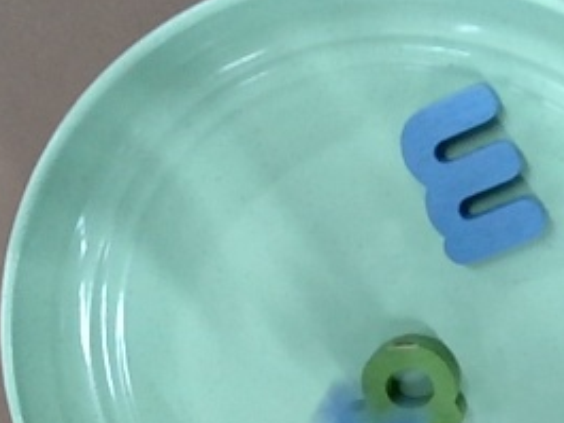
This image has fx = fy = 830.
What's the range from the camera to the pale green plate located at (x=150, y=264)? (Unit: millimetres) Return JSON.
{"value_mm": 221}

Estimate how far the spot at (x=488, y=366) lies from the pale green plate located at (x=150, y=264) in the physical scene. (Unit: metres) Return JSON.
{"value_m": 0.092}

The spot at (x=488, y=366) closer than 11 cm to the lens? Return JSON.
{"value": false}

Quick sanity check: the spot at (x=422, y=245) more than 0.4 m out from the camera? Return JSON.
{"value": false}

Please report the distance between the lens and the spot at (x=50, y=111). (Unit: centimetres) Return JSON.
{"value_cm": 23.1}

